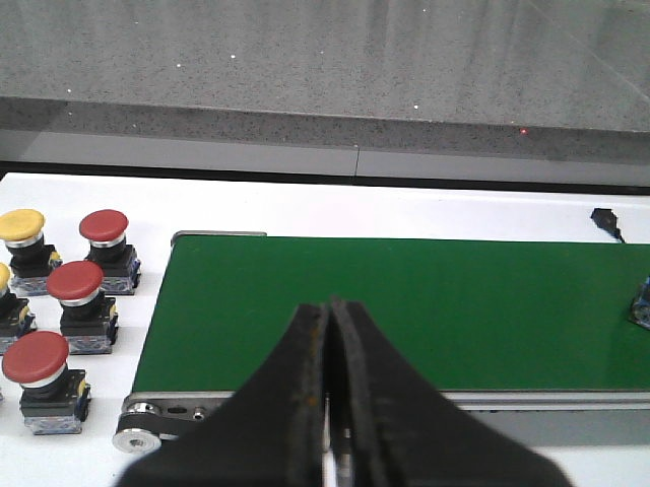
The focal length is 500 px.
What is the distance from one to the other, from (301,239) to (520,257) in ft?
0.623

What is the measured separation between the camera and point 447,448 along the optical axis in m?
0.061

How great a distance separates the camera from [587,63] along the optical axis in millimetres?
755

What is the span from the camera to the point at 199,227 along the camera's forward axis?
539 millimetres

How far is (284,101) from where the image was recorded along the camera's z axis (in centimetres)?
57.4

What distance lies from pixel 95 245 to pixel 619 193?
2.033 feet

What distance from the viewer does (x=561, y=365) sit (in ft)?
1.133

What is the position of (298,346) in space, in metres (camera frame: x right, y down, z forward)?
(-0.005, 0.024, 0.094)

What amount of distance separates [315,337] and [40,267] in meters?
0.415

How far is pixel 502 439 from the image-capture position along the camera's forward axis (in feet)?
0.209

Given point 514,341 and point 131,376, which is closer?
point 514,341

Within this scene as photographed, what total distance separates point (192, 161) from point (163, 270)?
0.543ft

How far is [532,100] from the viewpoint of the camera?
2.061 ft

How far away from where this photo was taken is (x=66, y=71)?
591 mm

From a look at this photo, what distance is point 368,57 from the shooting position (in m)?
0.708

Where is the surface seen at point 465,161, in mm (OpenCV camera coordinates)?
(171, -73, 611)

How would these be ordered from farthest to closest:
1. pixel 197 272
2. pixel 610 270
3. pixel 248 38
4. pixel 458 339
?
1. pixel 248 38
2. pixel 610 270
3. pixel 197 272
4. pixel 458 339

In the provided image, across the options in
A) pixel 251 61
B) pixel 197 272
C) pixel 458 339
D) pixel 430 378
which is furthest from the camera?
pixel 251 61

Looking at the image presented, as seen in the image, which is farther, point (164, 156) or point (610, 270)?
point (164, 156)

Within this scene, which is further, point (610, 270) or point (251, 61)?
point (251, 61)

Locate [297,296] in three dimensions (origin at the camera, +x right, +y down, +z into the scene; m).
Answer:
(-0.022, 0.058, 0.381)

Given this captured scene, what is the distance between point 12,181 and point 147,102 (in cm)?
18.9

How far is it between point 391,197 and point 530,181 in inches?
7.21
